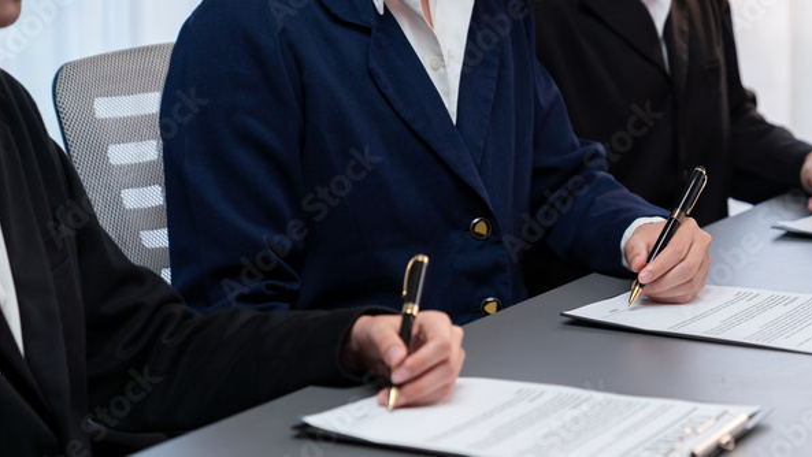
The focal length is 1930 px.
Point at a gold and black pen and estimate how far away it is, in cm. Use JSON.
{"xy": [408, 309], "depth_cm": 144.6}
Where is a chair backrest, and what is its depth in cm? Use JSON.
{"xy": [119, 144], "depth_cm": 192.7}
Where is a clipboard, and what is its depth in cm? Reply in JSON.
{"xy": [770, 322], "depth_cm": 163.0}
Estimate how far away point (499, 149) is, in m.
1.908
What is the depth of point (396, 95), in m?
1.801
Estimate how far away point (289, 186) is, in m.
1.752
